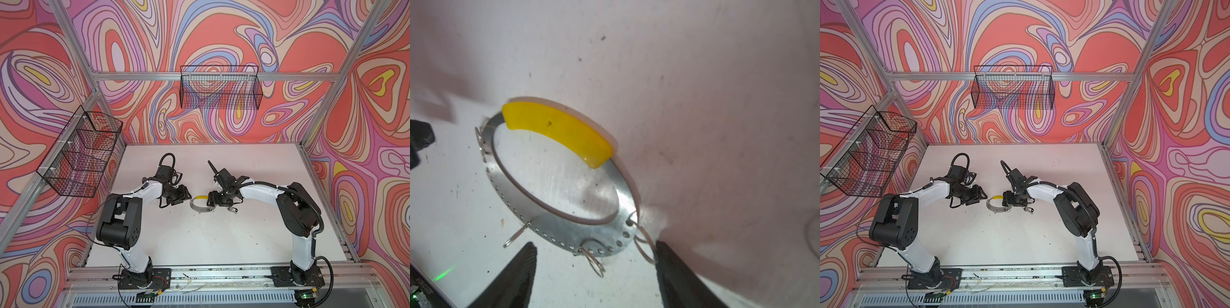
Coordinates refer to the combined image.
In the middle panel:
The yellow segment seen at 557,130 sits 7 centimetres from the gripper's fingertips.
